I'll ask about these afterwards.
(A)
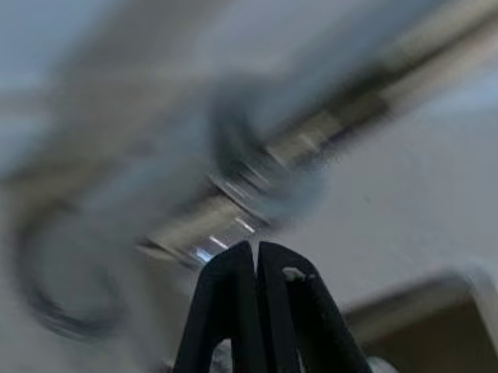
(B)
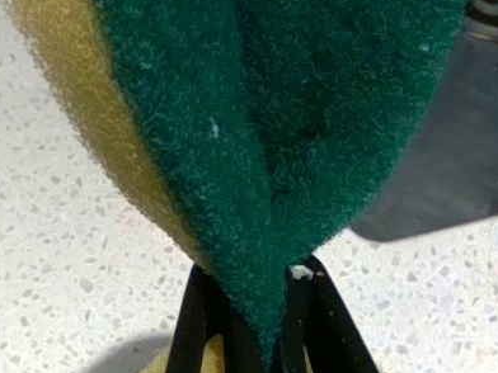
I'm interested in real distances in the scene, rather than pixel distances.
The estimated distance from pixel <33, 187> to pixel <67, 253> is 4 centimetres.
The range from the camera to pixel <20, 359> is 31 centimetres.
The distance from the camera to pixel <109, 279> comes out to 33 centimetres.
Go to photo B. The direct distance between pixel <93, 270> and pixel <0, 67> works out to 12 centimetres.
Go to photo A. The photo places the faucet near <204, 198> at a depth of 22 centimetres.
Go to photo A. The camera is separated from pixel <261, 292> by 12 centimetres.
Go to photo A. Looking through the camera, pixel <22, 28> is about 23 centimetres away.
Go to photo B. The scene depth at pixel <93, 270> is 33 centimetres.
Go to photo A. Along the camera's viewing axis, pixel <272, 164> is 21 centimetres out.
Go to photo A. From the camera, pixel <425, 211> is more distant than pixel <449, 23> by 29 centimetres.
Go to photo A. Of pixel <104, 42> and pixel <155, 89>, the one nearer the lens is pixel <104, 42>.
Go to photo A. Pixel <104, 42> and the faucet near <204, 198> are 7 centimetres apart.
